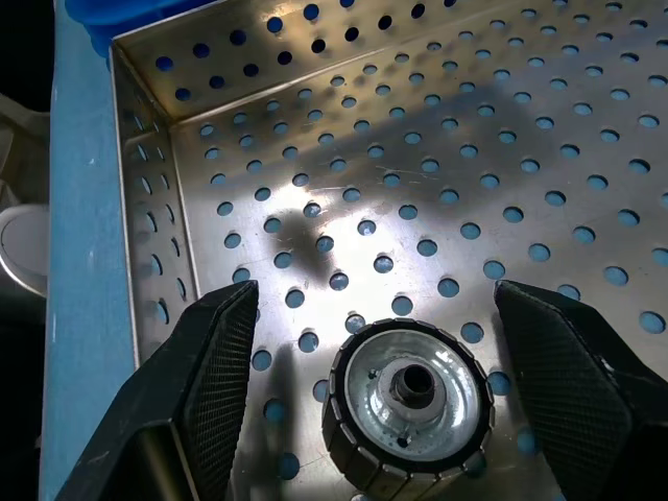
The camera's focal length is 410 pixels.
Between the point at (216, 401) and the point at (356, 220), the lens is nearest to the point at (216, 401).
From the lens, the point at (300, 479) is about 99mm away.
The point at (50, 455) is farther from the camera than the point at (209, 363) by 44mm.
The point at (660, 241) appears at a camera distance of 119mm.
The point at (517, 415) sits 102mm from the camera.
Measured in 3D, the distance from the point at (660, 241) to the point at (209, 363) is 130mm.
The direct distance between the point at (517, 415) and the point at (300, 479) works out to 56mm.
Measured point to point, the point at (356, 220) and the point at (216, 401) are 79mm apart.
